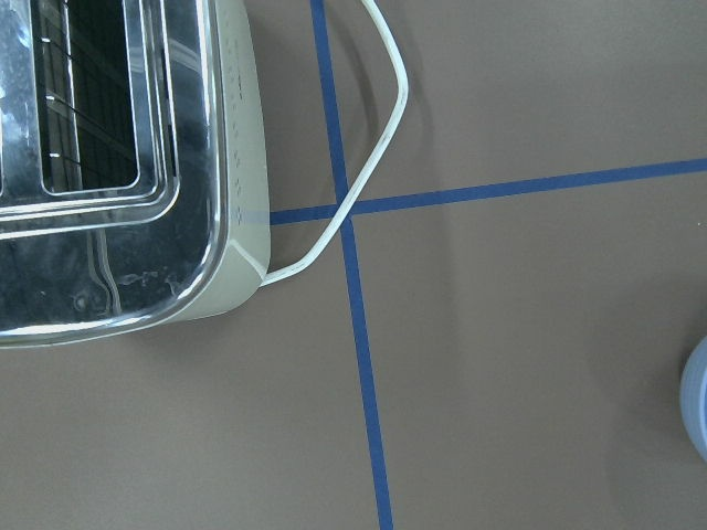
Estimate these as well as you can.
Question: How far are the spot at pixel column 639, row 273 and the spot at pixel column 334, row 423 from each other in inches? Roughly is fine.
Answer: about 10in

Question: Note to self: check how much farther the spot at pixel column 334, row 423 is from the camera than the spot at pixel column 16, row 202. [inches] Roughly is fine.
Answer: about 7in

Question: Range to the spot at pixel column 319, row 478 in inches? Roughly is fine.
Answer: about 15in

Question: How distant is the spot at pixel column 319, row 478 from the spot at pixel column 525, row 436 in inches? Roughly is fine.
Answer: about 6in

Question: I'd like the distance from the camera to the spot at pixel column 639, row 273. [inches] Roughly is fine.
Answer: about 16in

